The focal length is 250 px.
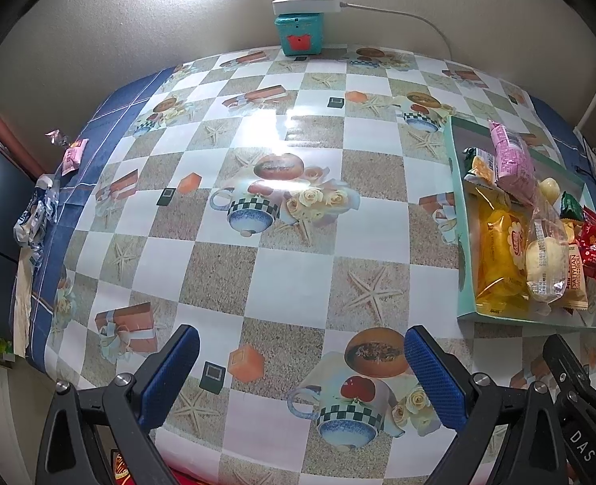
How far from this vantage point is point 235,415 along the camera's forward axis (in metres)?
0.158

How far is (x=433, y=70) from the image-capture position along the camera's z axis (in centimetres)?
32.4

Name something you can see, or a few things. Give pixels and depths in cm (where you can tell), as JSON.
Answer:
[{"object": "green tray", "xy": [463, 237], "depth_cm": 17.6}, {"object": "teal box", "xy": [299, 35]}, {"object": "small pink packet", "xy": [74, 160]}]

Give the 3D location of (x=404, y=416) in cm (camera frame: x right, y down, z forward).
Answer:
(8.4, 13.4, 14.4)

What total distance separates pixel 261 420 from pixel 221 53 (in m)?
0.643

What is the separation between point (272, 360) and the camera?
6.95 inches

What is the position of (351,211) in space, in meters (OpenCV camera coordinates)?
(0.049, -0.029, 0.222)

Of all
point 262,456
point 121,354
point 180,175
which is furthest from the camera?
point 180,175

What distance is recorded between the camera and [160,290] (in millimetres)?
211

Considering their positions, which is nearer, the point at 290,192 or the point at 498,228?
the point at 498,228

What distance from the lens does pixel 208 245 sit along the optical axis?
225 millimetres

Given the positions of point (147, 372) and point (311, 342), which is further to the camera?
point (311, 342)

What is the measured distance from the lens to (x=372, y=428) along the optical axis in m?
0.143

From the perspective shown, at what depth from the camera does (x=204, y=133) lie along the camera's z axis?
29.6 cm

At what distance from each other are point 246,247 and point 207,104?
10.57 inches

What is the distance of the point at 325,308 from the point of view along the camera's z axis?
18.9cm

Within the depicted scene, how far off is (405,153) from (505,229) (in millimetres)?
139

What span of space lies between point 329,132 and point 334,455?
32.1cm
